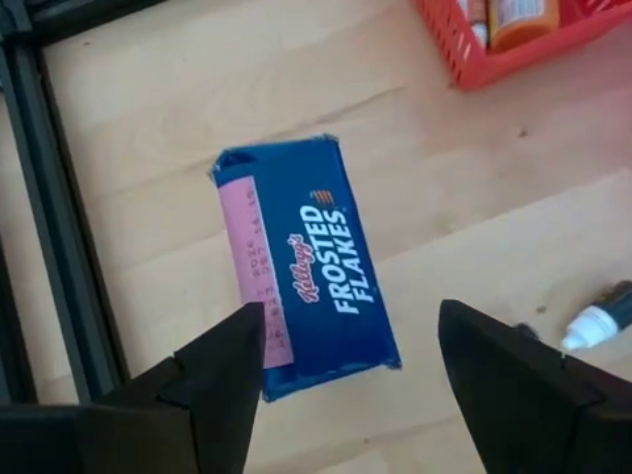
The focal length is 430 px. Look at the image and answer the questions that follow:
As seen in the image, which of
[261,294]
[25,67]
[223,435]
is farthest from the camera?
[25,67]

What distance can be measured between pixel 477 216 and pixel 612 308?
8.1cm

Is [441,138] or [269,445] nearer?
[269,445]

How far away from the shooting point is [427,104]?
0.836ft

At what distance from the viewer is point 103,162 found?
0.845ft

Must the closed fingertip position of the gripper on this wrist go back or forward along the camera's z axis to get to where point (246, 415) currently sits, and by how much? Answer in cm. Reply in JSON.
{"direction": "back", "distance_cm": 2.3}

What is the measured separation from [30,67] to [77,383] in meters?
0.18

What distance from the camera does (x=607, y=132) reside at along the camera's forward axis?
0.811 feet

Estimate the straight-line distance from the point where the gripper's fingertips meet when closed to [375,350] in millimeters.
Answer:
18

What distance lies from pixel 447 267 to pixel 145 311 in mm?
173

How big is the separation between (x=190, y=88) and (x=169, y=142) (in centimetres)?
3.7

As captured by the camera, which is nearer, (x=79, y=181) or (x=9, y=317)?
(x=9, y=317)

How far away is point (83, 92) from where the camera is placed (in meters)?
0.27

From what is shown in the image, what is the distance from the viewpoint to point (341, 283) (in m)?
0.12

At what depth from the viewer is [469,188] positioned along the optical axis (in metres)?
0.24

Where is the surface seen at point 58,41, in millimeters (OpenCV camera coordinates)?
(-166, -126, 271)

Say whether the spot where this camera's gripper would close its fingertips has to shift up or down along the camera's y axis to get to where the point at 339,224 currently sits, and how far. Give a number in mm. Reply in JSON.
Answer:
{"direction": "up", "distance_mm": 24}

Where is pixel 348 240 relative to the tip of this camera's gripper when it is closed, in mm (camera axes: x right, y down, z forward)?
(1, -19, 18)

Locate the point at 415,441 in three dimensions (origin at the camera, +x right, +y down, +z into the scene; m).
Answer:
(0.053, 0.109, 0.224)

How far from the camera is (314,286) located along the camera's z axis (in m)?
0.12

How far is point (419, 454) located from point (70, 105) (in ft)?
0.95

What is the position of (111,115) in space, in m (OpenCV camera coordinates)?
(-0.127, -0.076, 0.262)

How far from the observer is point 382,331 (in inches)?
4.80

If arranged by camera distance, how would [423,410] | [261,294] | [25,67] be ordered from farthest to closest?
[25,67]
[423,410]
[261,294]

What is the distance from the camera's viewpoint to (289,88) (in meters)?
0.26

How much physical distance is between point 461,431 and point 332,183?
0.17 metres

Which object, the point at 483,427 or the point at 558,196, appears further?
the point at 558,196
